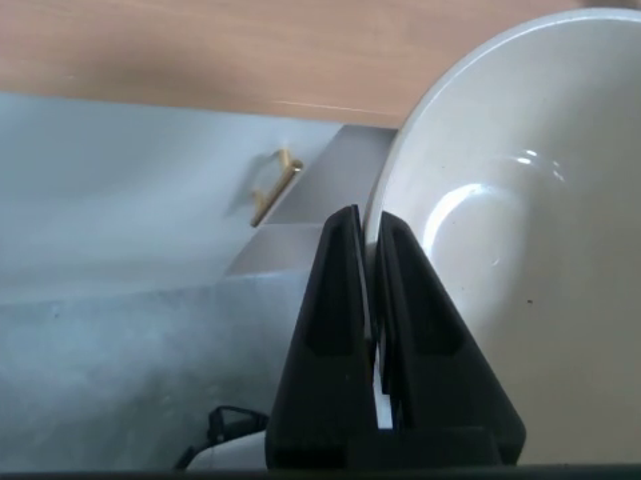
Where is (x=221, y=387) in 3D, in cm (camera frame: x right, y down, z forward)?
(-21.2, 31.6, 93.0)

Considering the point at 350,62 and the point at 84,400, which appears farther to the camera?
the point at 84,400

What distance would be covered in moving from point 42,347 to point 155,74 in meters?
0.771

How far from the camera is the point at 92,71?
22.6cm

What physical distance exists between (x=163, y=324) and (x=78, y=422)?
0.228 m

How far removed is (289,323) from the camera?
1041 millimetres

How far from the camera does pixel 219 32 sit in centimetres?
26.2

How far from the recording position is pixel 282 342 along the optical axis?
102.1 cm

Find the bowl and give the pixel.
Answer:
(576, 254)

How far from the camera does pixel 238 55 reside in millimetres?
264

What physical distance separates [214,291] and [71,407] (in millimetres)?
345

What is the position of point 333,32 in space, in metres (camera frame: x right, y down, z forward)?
(0.009, -0.142, 0.298)

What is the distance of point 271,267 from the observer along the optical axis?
3.159 feet

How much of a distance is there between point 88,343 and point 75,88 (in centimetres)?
75.7

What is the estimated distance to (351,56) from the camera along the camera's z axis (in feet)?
0.989

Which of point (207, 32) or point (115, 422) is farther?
point (115, 422)

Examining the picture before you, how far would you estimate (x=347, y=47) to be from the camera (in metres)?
0.301
